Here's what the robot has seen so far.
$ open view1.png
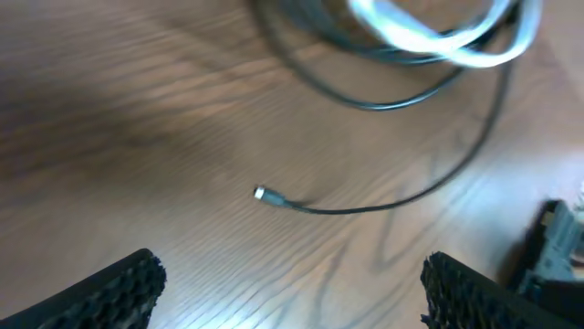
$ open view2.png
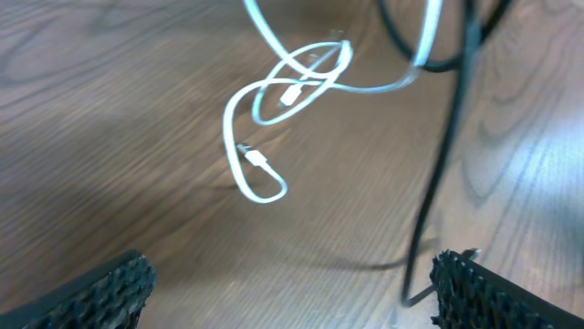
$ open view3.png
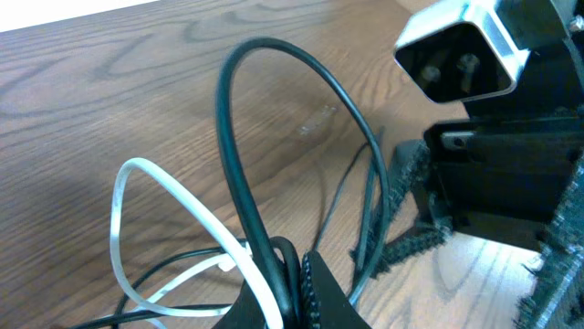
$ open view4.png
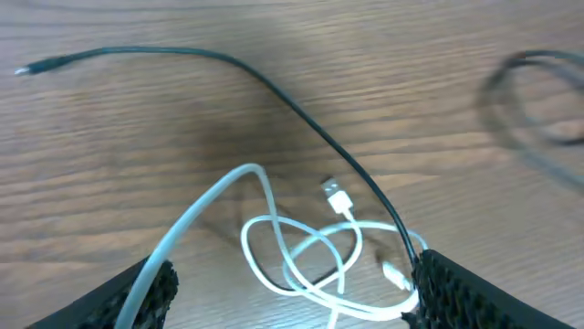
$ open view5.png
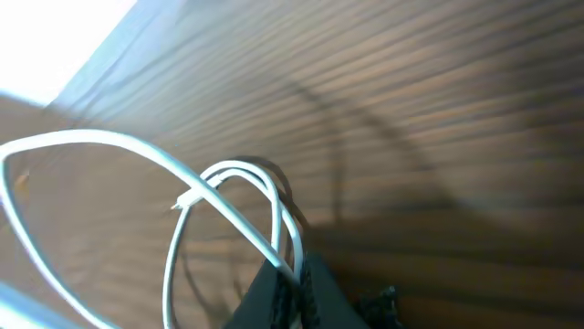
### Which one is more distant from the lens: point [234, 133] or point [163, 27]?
point [163, 27]

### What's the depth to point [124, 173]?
223 mm

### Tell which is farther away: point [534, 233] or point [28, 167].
point [28, 167]

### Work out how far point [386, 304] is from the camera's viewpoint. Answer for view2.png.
264 mm

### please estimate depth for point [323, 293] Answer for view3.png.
68 mm

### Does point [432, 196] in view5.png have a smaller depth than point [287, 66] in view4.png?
yes

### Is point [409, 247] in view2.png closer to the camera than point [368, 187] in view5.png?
no

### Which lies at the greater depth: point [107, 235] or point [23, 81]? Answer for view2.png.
point [23, 81]

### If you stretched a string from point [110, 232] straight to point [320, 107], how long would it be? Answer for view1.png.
232 mm

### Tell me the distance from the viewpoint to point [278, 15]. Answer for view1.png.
342 mm

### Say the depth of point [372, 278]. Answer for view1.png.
313 mm

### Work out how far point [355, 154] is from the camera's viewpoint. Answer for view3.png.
408 mm

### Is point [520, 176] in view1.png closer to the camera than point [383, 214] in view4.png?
no

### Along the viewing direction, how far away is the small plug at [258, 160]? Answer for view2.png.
301 mm

